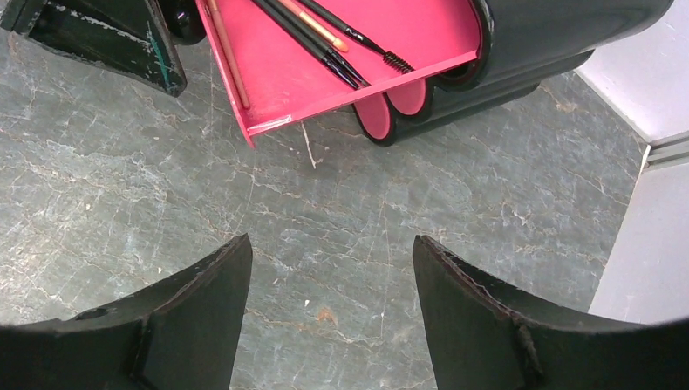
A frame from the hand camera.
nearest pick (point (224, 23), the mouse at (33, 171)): not in frame
